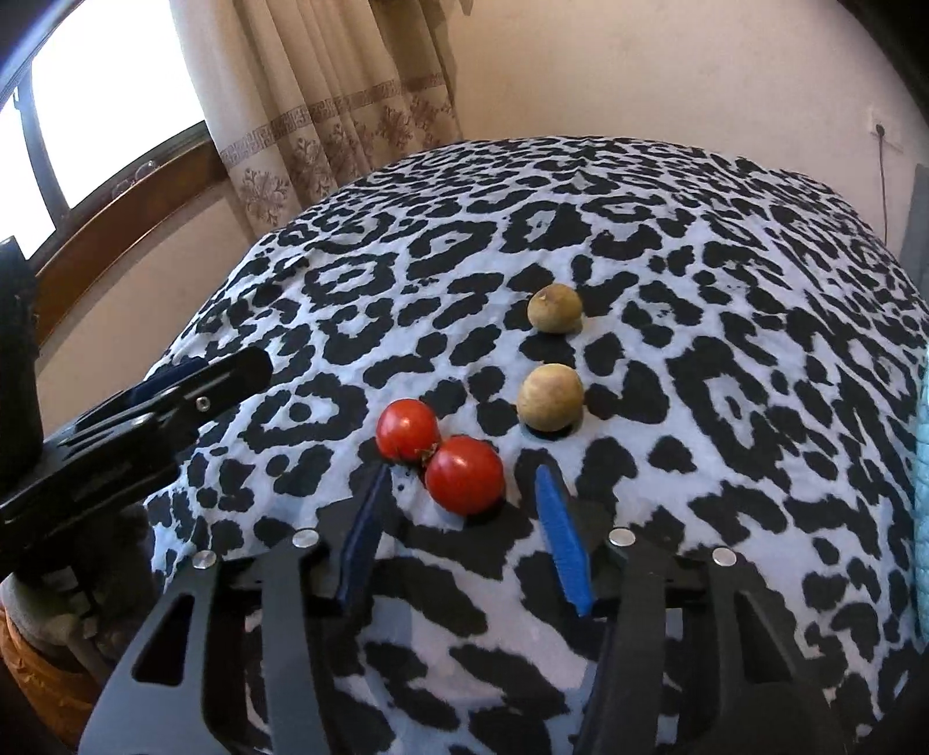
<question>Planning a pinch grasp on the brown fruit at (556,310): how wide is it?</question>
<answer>0.028m.</answer>
